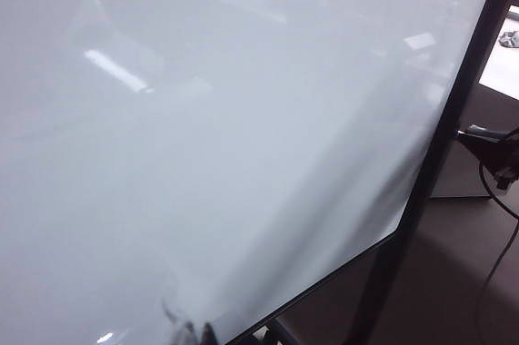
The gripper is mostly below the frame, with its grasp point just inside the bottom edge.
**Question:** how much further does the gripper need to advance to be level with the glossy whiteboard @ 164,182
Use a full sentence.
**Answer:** The remaining forward travel before the fingers are even with the glossy whiteboard @ 164,182 is 0.216 meters.

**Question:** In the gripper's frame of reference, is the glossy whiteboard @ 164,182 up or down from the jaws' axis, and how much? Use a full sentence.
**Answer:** For the arm to point straight at the glossy whiteboard @ 164,182, its up/down shift in the gripper's own frame is 0.084 meters down.

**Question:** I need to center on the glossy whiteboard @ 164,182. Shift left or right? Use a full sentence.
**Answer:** Relative to my fingers, the glossy whiteboard @ 164,182 is on my left.

